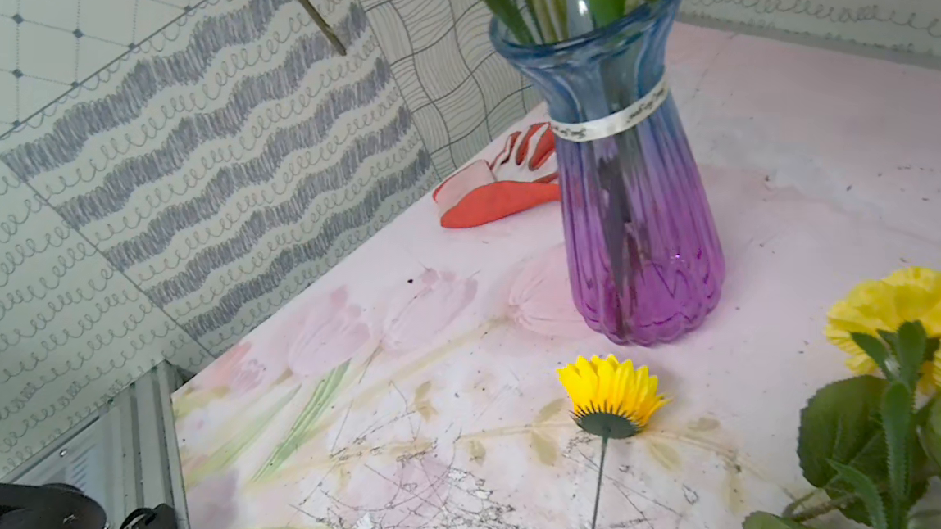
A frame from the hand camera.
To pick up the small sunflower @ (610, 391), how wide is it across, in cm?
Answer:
5.5
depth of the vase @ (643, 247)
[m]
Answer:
0.332
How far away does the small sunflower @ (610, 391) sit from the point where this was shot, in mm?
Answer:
337
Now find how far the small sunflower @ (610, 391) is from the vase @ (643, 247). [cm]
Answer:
8.3
